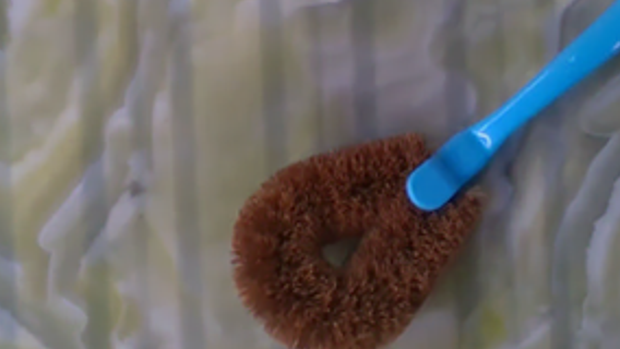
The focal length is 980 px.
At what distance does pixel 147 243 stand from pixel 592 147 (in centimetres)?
19.8

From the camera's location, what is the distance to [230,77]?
16.92 inches

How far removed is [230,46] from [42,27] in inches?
3.21

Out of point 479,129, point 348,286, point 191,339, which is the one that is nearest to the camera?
point 348,286

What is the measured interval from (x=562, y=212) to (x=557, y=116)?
1.65 inches

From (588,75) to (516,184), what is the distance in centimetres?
5.7

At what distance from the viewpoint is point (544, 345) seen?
43.0 centimetres

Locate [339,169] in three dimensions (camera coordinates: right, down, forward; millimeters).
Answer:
(12, -2, 395)

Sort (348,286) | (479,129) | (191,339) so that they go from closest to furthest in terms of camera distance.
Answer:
1. (348,286)
2. (479,129)
3. (191,339)

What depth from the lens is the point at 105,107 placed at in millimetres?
433

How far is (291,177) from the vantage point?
0.392m

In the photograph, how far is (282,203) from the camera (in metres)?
0.386

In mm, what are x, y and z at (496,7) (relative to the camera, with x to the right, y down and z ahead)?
(81, -73, 421)

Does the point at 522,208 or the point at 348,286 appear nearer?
the point at 348,286

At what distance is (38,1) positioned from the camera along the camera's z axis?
1.417 ft

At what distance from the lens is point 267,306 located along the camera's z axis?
0.380 metres

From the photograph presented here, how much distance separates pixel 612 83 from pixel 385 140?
0.105m

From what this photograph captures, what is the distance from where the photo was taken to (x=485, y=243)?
428mm

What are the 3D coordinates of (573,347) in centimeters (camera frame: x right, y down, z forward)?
(11.4, 7.5, 42.9)

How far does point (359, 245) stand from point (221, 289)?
69 mm

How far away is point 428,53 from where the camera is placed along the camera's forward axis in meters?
0.424

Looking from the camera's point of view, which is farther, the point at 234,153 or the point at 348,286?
the point at 234,153
